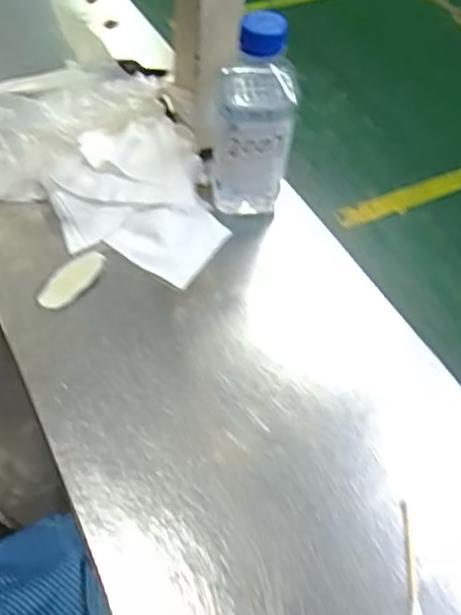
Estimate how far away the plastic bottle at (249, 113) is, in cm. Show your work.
Endpoints: (263, 10), (248, 216)
Physical size ≈ 16.1 cm
Apparent size = √((263 - 248)² + (216 - 10)²) = 207 px
Focal length ≈ 670 px
Distance from the camera = focal length × physical size / apparent size = 670 × 16.1 / 207 = 52.1 cm
